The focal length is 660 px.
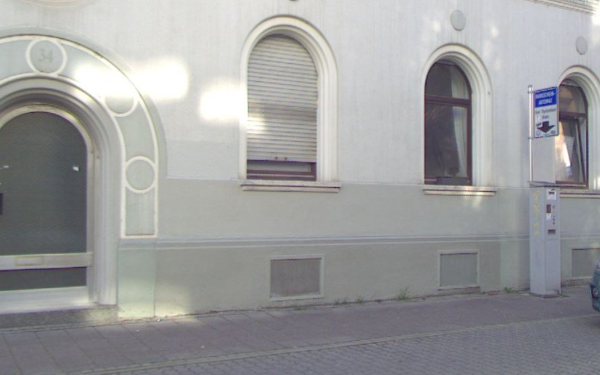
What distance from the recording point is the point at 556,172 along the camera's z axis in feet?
40.2

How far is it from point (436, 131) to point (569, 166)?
3.09 metres

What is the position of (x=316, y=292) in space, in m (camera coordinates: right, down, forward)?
(0.22, 1.35, 8.85)

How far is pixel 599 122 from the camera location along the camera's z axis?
39.6 feet

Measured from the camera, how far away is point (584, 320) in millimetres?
7655

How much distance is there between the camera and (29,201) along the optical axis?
7460 millimetres

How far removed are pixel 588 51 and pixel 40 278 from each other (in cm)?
982

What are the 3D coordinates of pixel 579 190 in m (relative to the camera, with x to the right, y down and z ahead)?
(4.95, 0.04, 11.60)

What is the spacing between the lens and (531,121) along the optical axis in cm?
1052

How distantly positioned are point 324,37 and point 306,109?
3.20 feet

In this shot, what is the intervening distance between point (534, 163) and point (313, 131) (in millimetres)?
4193

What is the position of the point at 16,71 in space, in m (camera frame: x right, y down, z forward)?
(-3.04, -1.20, 7.14)

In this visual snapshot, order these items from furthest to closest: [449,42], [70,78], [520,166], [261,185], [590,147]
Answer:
[590,147] → [520,166] → [449,42] → [261,185] → [70,78]

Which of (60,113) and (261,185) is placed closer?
(60,113)

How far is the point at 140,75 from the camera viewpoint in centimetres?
779

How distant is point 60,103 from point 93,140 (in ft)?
1.76

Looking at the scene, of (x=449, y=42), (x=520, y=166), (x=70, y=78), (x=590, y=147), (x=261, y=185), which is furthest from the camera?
(x=590, y=147)

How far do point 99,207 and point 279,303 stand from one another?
8.33 feet

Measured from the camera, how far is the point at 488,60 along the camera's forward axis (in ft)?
34.7

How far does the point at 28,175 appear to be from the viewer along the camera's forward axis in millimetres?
7377

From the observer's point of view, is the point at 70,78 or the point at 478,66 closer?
the point at 70,78

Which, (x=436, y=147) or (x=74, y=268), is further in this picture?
(x=436, y=147)

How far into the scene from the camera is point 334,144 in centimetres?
915
